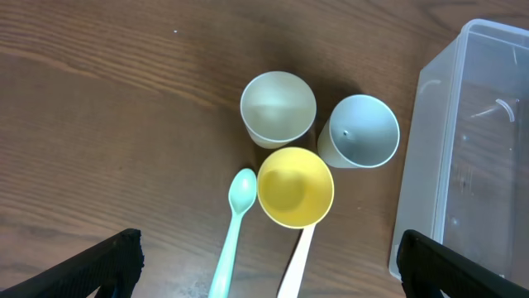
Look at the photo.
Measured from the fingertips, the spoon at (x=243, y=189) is 23.4 centimetres away.
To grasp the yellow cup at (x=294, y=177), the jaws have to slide right.
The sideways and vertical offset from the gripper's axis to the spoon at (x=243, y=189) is 2.7 centimetres to the left and 11.5 centimetres down.
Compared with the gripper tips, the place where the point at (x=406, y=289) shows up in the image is lower.
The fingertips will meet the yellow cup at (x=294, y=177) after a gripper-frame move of 3.6 centimetres to the right, 10.7 centimetres down and 21.5 centimetres forward.
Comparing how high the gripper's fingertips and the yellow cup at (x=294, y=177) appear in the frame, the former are lower.
